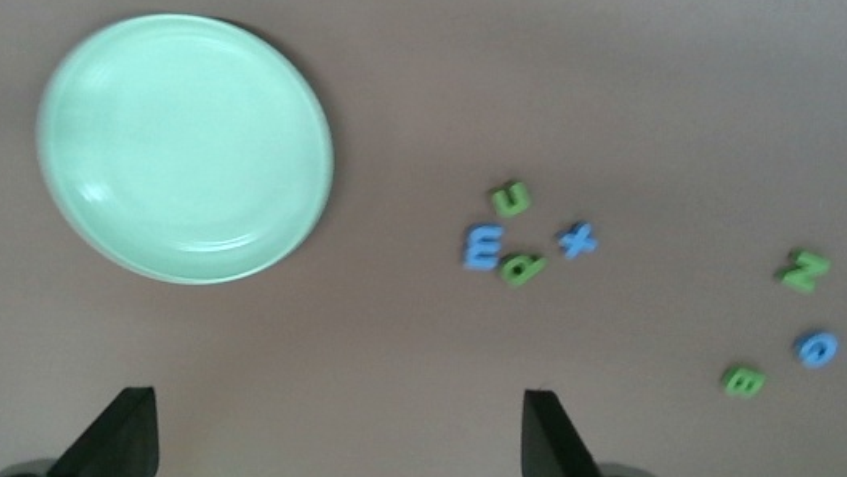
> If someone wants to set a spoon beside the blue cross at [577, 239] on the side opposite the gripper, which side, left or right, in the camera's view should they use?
right
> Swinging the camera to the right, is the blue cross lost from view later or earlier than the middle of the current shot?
later
